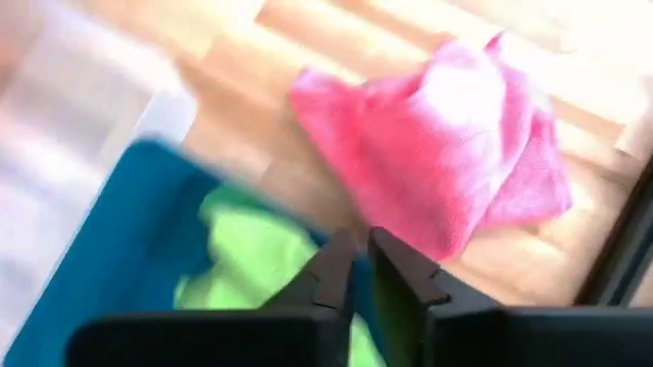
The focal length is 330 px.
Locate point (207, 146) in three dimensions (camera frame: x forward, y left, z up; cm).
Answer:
(28.2, 10.6, 3.3)

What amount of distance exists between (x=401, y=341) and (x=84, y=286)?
26.8cm

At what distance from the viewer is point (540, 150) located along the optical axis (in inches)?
9.76

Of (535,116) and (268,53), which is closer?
(535,116)

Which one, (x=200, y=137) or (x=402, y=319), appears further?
(x=200, y=137)

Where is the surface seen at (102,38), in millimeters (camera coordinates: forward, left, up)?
(296, 207, 133)

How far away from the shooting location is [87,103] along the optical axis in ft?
0.960

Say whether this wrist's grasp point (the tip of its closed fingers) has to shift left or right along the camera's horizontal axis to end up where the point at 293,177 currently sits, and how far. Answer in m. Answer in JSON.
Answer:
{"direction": "left", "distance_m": 0.042}

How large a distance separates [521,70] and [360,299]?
0.225 meters

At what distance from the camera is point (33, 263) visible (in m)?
0.286

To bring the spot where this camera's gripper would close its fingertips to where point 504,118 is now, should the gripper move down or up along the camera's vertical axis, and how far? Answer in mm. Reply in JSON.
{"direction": "up", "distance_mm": 67}

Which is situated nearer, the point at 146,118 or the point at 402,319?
the point at 402,319

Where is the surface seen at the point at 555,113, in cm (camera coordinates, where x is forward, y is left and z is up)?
(26.4, -18.1, 5.7)

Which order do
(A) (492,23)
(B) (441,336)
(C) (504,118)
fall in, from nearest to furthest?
1. (B) (441,336)
2. (C) (504,118)
3. (A) (492,23)

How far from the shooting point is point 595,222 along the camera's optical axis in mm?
257

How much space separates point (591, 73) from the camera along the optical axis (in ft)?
0.864

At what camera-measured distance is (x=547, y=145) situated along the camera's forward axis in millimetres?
251

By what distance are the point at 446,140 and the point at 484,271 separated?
116 millimetres

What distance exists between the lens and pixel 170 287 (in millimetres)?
272

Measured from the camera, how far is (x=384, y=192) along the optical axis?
0.810 ft

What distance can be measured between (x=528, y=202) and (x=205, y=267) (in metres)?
0.257

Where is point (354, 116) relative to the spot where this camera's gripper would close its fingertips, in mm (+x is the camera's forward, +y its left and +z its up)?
(144, -7, 71)

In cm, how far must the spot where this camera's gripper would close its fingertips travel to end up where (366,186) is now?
14.5

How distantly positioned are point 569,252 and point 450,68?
17.1 cm

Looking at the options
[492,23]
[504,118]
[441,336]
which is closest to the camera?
[441,336]

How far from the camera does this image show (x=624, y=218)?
253mm

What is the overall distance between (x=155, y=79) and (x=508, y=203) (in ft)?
1.017
